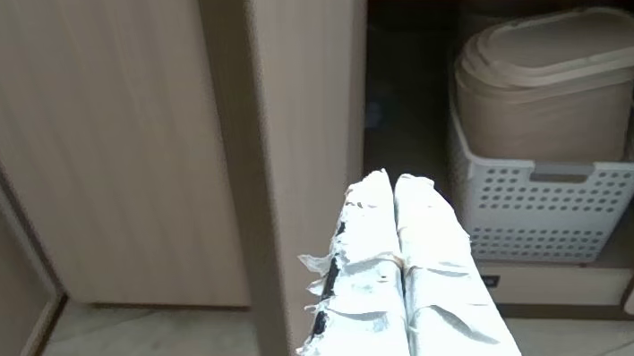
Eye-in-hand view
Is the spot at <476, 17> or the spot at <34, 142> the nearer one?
The spot at <34, 142>.
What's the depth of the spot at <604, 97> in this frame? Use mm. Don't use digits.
Seven hundred twenty-six millimetres.
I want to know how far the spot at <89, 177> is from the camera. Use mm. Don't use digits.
Seven hundred forty-seven millimetres.
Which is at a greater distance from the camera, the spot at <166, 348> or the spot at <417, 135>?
The spot at <417, 135>.
